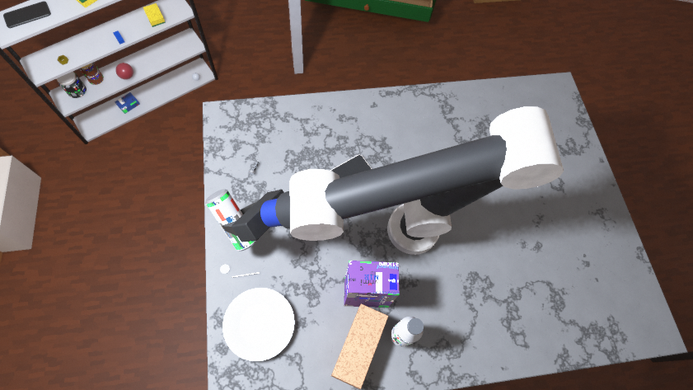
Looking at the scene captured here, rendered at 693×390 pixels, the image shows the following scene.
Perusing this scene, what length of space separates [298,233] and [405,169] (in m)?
0.22

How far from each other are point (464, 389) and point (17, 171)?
2.06 metres

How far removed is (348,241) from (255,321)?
0.929 ft

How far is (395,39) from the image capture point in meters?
2.50

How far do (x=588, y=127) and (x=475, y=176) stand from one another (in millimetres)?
723

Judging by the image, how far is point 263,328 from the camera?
981 mm

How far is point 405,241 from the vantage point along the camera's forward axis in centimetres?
104.9

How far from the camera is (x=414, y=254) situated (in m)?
1.07

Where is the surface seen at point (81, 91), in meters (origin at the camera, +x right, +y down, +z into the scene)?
(-1.164, -0.457, 1.951)

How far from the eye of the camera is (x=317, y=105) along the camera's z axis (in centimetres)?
122.7

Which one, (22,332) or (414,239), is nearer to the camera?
(414,239)

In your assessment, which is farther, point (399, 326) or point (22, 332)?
point (22, 332)

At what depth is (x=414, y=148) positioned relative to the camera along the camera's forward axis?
119.2 centimetres

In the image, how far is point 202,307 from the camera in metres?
1.86

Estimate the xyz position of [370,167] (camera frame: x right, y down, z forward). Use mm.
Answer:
(62, -70, 1151)

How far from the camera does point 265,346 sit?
963mm

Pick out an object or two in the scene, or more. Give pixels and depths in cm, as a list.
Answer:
- bottle (407, 331): 86.7 cm
- can (227, 215): 93.3 cm
- box (359, 346): 92.2 cm

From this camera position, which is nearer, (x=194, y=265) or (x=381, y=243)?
(x=381, y=243)
